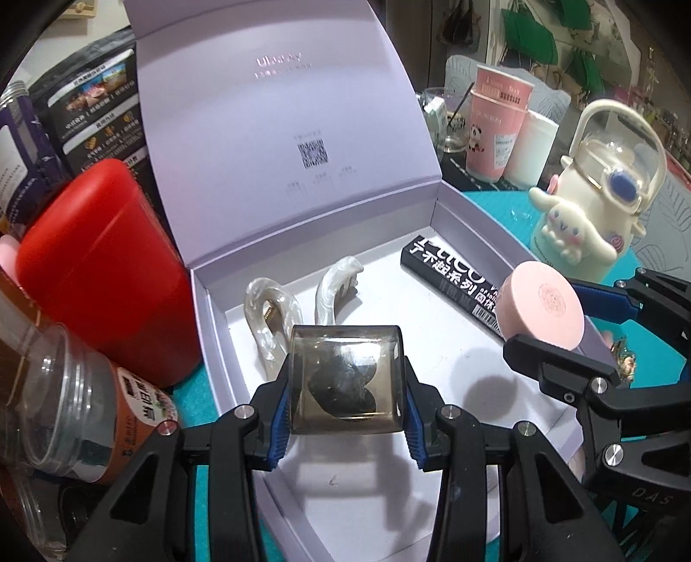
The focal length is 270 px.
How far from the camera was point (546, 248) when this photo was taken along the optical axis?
0.187 meters

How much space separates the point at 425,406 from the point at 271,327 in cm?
10.6

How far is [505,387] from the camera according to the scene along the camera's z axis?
15.6 centimetres

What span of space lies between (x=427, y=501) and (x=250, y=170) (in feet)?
0.786

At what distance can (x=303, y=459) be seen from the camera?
0.137 m

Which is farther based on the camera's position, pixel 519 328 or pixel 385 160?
pixel 385 160

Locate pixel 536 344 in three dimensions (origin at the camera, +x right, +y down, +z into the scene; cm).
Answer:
(7.5, 2.0, 8.2)

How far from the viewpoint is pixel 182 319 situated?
0.494 feet

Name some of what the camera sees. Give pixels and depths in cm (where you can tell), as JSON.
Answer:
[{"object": "smoky clear square case", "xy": [346, 381]}, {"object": "open lilac gift box", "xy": [207, 311], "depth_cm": 15.8}, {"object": "cream cartoon-dog bottle", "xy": [605, 186]}, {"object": "black printed carton", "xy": [458, 281], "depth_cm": 18.8}, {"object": "round pink compact", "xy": [542, 303], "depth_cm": 9.2}, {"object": "red canister", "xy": [99, 268]}]

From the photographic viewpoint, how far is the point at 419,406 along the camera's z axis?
7.9 centimetres

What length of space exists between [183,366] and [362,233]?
17.5cm

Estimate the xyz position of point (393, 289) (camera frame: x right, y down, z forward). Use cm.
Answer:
(3.9, -0.2, 20.9)

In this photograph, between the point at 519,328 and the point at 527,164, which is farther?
the point at 527,164

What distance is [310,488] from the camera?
0.125m

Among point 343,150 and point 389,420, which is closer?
point 389,420

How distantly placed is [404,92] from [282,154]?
123mm

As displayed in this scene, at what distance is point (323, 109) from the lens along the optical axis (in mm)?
161

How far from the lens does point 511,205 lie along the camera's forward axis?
27.8 centimetres
